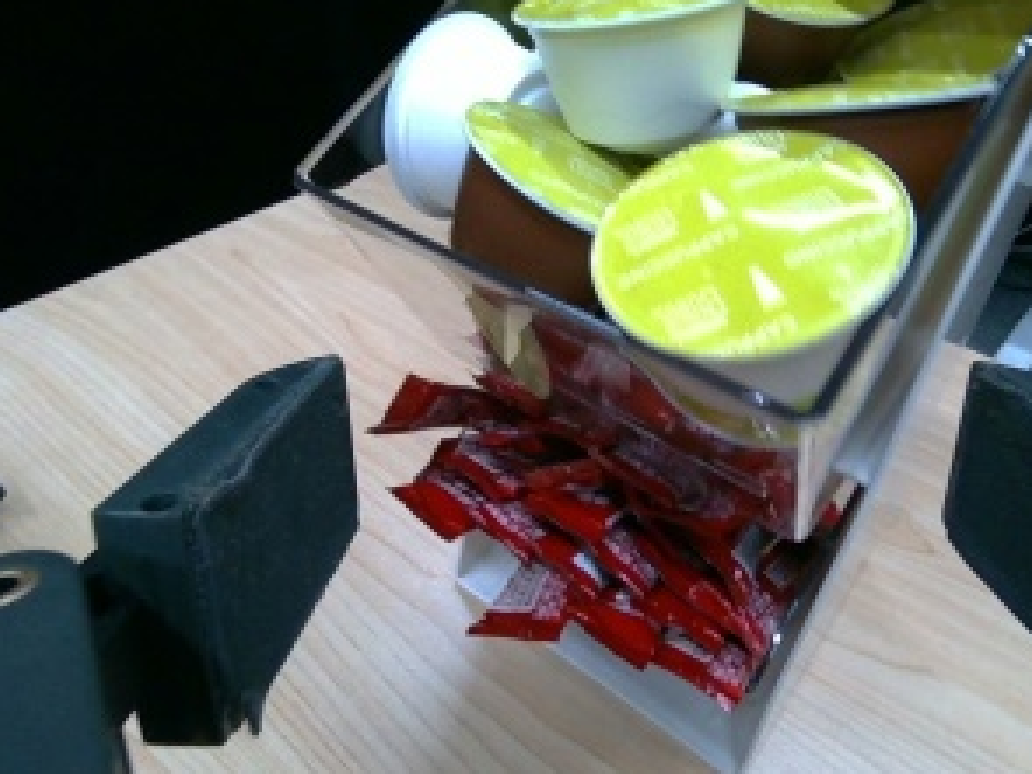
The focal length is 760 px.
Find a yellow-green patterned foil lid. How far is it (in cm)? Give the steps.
Location: (753, 232)
Endpoints: (591, 260), (911, 228)
Size in the image = √((911 - 591)² + (260 - 228)²) = 322 px
Actual size ≈ 5.3 cm
Distance = focal length × actual size / size in the image = 760 × 5.3 / 322 = 12.5 cm
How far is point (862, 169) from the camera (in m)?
0.129
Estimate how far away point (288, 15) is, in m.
1.276
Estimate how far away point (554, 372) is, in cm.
17.6
